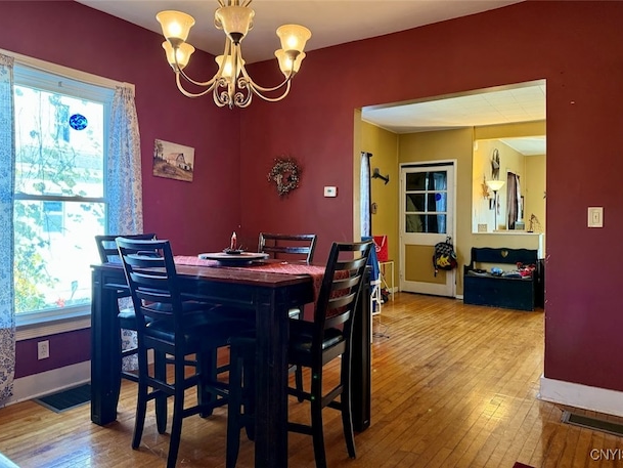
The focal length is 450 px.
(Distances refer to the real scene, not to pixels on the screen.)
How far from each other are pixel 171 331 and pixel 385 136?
17.7ft

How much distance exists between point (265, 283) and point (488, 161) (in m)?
6.42

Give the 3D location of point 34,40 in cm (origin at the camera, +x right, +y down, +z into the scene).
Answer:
(-178, -124, 288)

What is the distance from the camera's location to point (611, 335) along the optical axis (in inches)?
110

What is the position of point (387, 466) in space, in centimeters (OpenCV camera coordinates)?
(35, 109, 212)

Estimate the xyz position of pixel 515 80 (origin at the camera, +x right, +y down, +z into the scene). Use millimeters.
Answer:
(1405, -1060, 3135)

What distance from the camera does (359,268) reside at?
214cm

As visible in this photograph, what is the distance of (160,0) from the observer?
3.13 m

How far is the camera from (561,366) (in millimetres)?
2950

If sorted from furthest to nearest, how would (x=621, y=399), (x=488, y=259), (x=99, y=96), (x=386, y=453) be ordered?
(x=488, y=259)
(x=99, y=96)
(x=621, y=399)
(x=386, y=453)

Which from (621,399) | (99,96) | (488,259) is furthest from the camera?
(488,259)

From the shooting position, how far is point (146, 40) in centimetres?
360

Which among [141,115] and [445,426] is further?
[141,115]

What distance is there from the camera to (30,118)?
293 centimetres

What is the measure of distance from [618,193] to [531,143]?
5817 mm

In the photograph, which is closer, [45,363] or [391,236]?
[45,363]

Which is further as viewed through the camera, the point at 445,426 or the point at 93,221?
the point at 93,221

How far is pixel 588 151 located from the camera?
287cm

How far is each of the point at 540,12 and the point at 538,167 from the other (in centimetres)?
716

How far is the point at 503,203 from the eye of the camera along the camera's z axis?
27.0 ft

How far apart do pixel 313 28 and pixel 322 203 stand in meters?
1.44

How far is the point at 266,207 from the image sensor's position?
14.5ft

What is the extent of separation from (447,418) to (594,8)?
2667 millimetres
